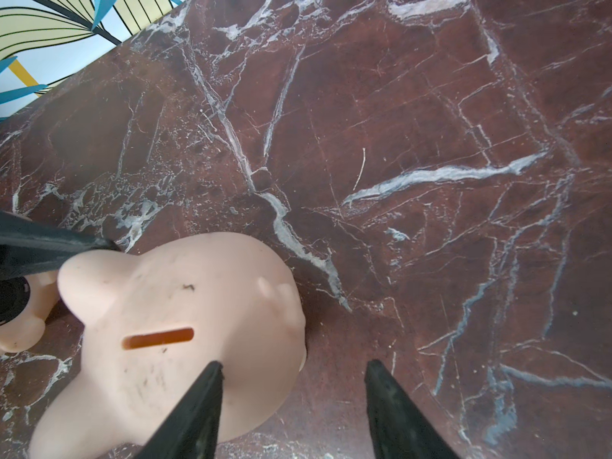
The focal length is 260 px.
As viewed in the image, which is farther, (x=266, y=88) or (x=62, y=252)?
(x=266, y=88)

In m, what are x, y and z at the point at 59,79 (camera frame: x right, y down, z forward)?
(-0.393, -0.223, 0.386)

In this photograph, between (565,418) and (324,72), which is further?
(324,72)

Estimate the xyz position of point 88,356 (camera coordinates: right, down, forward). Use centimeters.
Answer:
(-9.1, 5.0, 10.3)

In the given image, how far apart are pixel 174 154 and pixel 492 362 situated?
303 mm

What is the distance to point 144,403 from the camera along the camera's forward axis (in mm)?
96

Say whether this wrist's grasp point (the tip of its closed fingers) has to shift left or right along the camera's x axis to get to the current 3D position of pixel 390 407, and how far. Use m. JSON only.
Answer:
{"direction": "right", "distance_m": 0.028}

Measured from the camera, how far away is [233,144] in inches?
9.60

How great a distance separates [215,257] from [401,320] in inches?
4.91

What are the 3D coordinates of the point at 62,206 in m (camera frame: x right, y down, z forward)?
(-0.286, -0.025, 0.288)

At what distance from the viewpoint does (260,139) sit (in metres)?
0.24

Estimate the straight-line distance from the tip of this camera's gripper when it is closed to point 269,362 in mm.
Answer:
20

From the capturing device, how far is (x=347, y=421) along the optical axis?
16.5cm

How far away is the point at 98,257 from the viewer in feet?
0.37

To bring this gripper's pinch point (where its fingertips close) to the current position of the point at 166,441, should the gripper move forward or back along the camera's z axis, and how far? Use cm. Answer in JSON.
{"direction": "back", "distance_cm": 3.5}

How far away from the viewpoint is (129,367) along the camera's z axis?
0.10m

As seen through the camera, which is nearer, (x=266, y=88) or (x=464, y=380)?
(x=464, y=380)

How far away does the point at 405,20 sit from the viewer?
0.23 m

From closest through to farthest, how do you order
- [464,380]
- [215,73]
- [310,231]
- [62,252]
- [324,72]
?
[62,252] → [464,380] → [310,231] → [324,72] → [215,73]

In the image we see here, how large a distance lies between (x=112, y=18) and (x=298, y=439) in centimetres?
51.7

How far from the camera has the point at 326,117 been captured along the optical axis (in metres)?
0.22

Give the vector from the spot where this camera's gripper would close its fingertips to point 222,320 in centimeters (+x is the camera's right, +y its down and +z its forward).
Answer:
(-2.9, -1.6, 0.6)

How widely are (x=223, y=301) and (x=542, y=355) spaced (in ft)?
0.57

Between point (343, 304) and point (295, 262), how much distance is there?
46 millimetres

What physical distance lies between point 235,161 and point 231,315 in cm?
16.7

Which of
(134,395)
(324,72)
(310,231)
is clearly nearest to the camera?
(134,395)

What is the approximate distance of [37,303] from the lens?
0.708 feet
